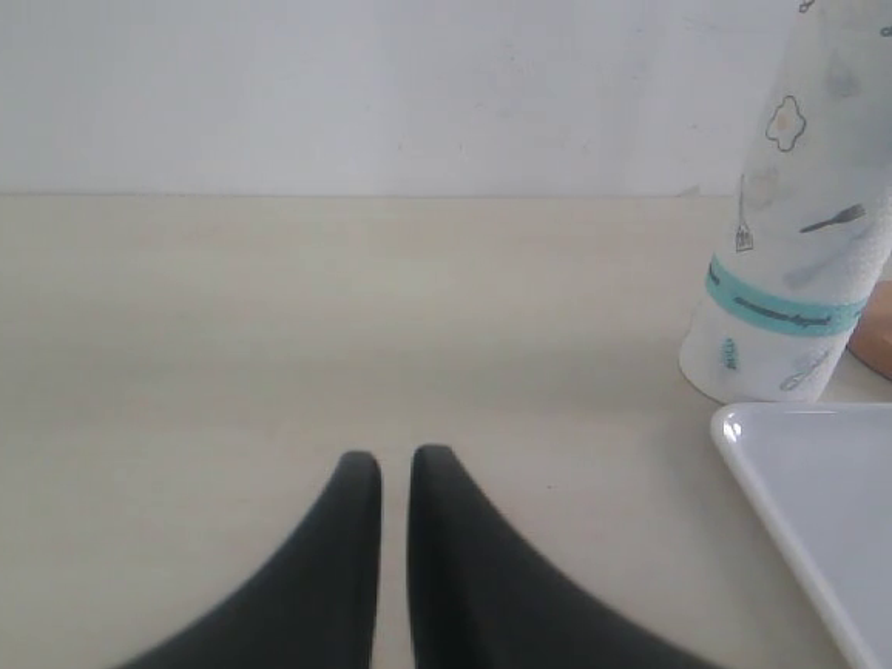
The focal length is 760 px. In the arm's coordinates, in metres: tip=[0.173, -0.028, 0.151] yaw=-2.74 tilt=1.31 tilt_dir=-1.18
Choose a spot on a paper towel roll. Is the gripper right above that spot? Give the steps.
Paper towel roll: pixel (792, 231)
Going straight down, the gripper lands: below the picture
Offset right in the picture: about 0.198 m
Offset up in the picture: about 0.256 m
Picture right, in the arm's axes = (cos(yaw), sin(yaw)) = (cos(-2.74), sin(-2.74)) = (-0.920, -0.391)
Picture up, in the arm's axes = (-sin(yaw), cos(yaw)) = (0.391, -0.920)
Move = offset right * picture right + offset up * picture up = 0.198 * (-0.920, -0.391) + 0.256 * (0.391, -0.920) = (-0.082, -0.313) m
Goal = tip + move = (0.173, -0.028) + (-0.082, -0.313) = (0.091, -0.341) m
Length of the move = sqrt((-0.082)^2 + (-0.313)^2) = 0.324 m
Lined up (within 0.02 m)? 0.324 >= 0.02, so no
